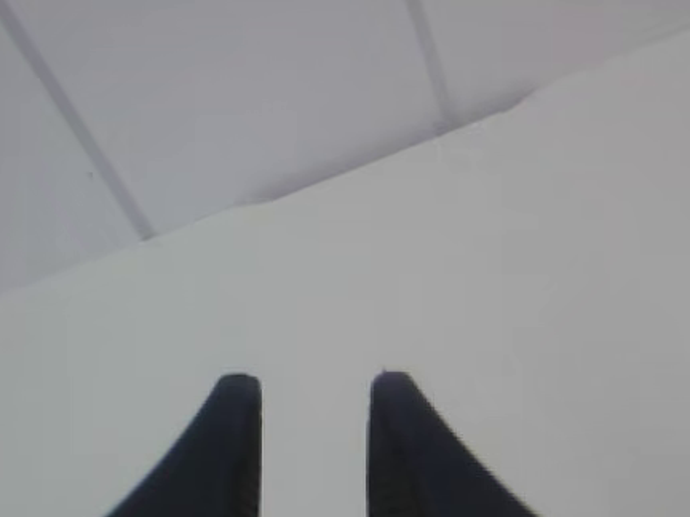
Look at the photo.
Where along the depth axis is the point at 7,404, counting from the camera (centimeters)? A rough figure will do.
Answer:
76 cm
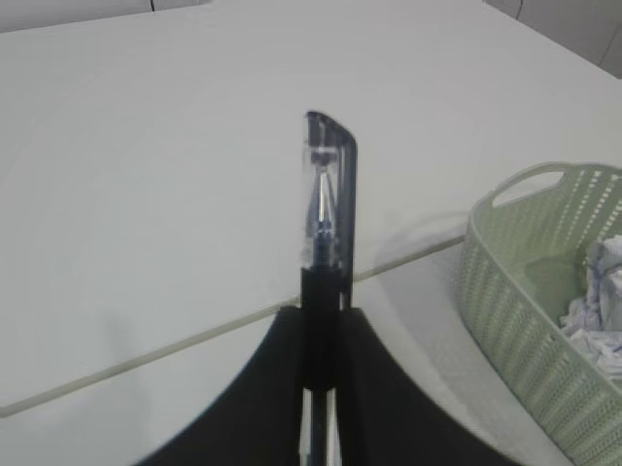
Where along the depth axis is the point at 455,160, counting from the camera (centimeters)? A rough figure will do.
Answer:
49 cm
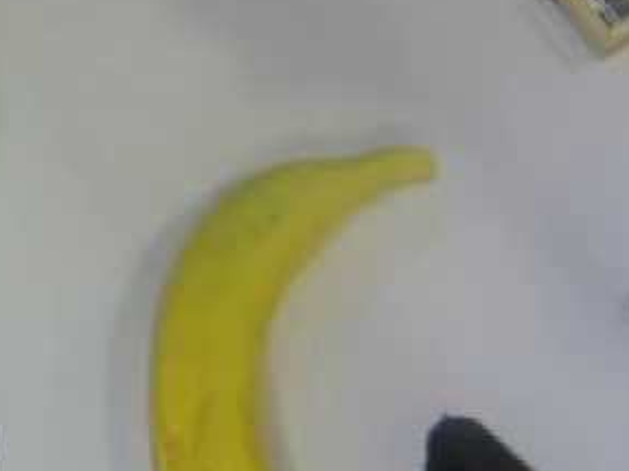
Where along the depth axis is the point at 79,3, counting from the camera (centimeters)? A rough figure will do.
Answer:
38 cm
